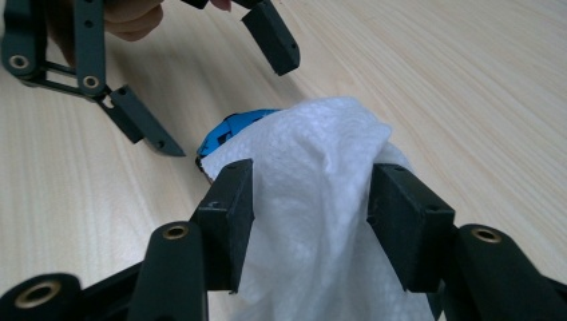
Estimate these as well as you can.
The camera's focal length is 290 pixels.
I'd like the distance from the camera to the point at (274, 278).
a: 18 cm b: 11 cm
Answer: b
How far are the point at (80, 54) and the point at (269, 278) from each other?
a: 12 cm b: 6 cm
Answer: a
How far is the point at (123, 264) away from the point at (361, 64)?
a: 22 cm b: 6 cm c: 43 cm d: 12 cm
Answer: a
What's the camera's distance to the point at (151, 102)?
a: 21 cm b: 14 cm
Answer: a
What's the length of the vector from the point at (458, 216) to the point at (274, 278)?
a: 21 cm b: 12 cm
Answer: b
